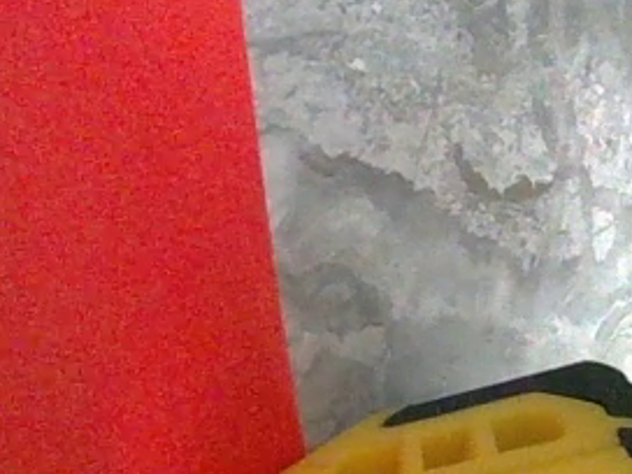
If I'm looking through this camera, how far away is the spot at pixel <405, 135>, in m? 0.155 m
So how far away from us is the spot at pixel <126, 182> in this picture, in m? 0.110 m
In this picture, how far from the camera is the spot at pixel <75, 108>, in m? 0.103 m
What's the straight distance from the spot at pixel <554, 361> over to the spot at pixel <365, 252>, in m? 0.084 m
